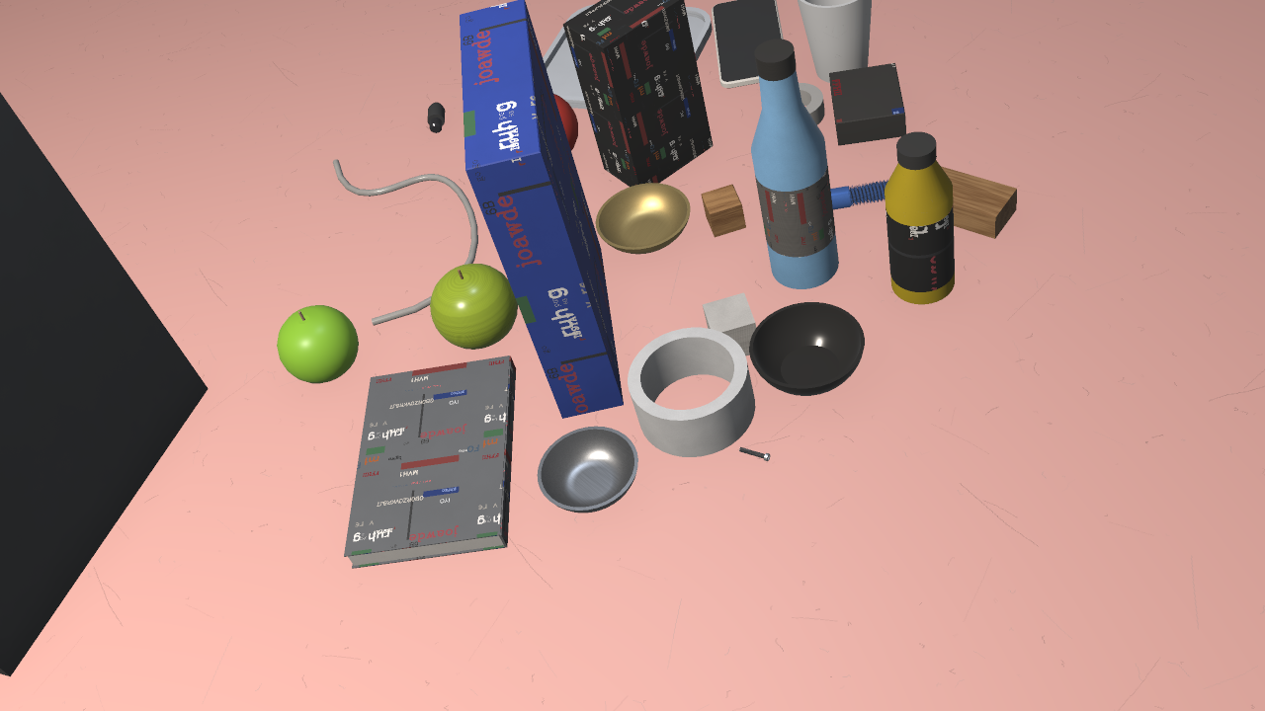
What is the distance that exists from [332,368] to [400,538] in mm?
199

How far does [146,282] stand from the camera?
4.292ft

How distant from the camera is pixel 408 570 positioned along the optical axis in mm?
1002

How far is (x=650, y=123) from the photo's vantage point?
119.8 centimetres

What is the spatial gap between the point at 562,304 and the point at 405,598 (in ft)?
0.847

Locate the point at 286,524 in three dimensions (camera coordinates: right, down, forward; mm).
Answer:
(-288, 141, 1058)

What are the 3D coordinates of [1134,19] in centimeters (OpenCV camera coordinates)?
(49.9, -33.5, 126.7)

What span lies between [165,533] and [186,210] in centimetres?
43.7

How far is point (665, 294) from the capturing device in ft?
3.758

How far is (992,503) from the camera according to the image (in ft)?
3.070

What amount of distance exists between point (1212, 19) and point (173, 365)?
1038 millimetres

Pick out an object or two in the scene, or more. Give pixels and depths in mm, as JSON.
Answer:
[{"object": "bowl", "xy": [588, 469], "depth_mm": 1027}, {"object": "plug", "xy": [436, 117], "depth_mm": 1372}]

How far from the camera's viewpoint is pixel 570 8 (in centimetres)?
148.6

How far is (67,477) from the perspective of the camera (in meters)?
1.041

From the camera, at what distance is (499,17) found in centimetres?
98.8

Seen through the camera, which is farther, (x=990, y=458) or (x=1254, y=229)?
(x=1254, y=229)

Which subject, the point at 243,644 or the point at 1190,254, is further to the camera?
the point at 1190,254
